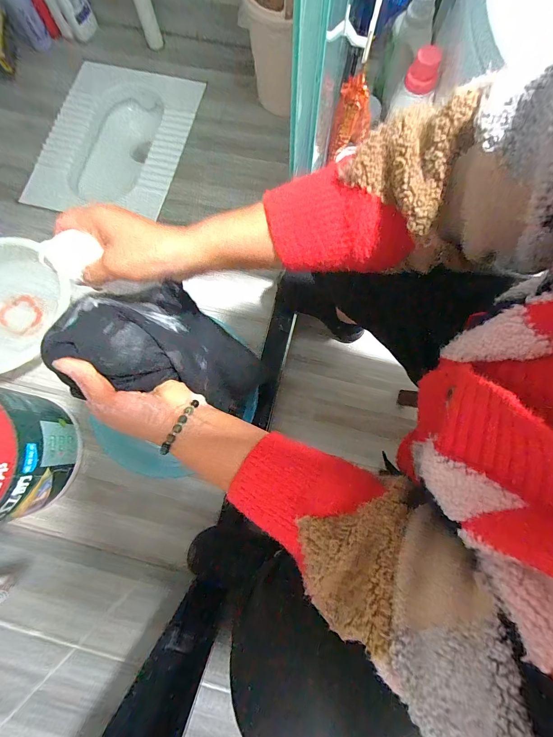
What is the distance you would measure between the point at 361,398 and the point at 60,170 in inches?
44.55

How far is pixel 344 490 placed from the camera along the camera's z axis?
0.880 feet

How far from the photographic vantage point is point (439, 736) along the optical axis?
6.63 inches

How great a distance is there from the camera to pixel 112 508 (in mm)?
717

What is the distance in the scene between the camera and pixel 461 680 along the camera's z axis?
6.33 inches

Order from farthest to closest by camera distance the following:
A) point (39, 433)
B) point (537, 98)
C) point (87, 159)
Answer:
1. point (87, 159)
2. point (39, 433)
3. point (537, 98)

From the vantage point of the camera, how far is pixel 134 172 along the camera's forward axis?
1.13 meters

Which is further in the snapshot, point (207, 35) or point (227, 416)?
point (207, 35)

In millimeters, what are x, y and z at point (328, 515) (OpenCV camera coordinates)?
(41, 118, 249)

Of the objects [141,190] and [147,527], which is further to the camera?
[141,190]

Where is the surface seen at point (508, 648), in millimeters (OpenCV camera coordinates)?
(111, 135, 149)

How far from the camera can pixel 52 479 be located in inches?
25.54

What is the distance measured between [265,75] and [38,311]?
918 millimetres

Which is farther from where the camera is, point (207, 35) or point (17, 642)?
point (207, 35)

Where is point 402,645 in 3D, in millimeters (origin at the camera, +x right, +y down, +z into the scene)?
(79, 173, 194)

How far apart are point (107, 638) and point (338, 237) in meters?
0.60

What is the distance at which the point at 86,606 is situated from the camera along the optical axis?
0.50 meters

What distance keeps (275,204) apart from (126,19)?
4.386ft

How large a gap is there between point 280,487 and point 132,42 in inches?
60.62

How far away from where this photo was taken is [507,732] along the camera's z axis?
5.32 inches

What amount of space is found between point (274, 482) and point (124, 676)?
37.0cm

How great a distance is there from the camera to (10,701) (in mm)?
332

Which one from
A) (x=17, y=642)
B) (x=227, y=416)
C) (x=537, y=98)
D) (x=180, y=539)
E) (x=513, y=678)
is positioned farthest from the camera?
(x=180, y=539)
